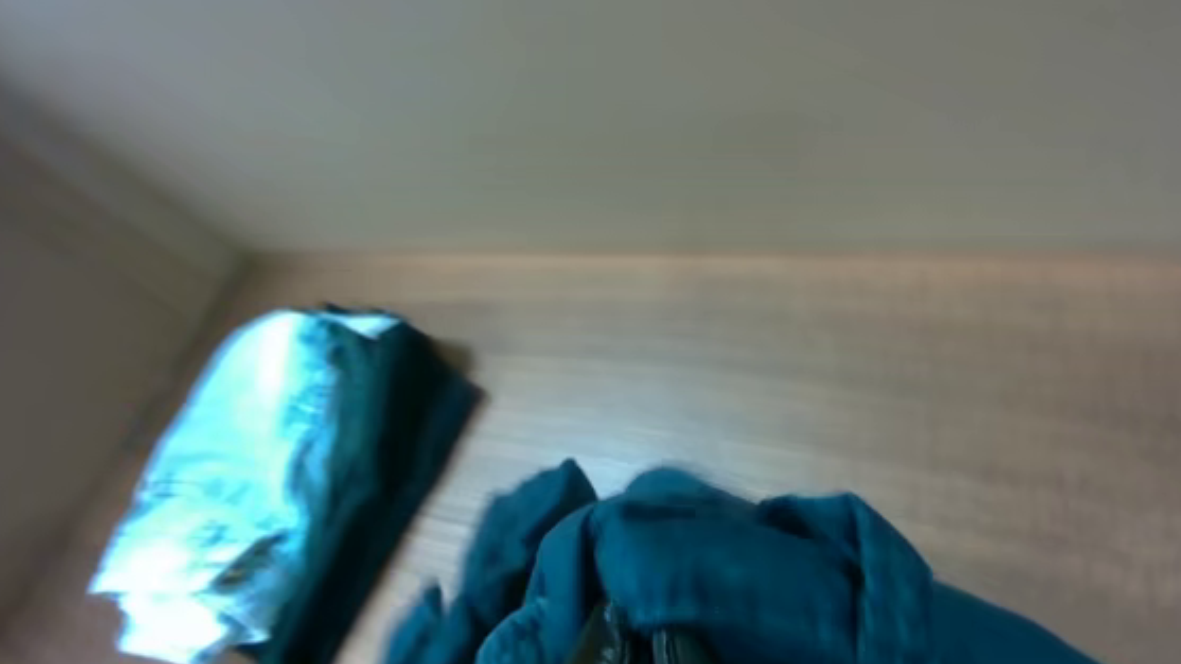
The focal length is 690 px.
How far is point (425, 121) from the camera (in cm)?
47.7
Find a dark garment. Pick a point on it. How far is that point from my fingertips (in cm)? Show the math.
Where the fingertips would meet: at (653, 628), depth ≈ 9.5 cm
Dark garment: at (410, 402), depth ≈ 51.6 cm
Ahead = object depth - fingertip depth = 51.6 - 9.5 = 42.1 cm
Right of the fingertips ≈ -18.4 cm
Down from the fingertips ≈ -1.5 cm
Straight-line distance = sqrt(ahead^2 + right^2 + down^2) = sqrt(42.1^2 + (-18.4)^2 + (-1.5)^2) = 46.0 cm
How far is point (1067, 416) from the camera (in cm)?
33.8
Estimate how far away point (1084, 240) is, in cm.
36.3
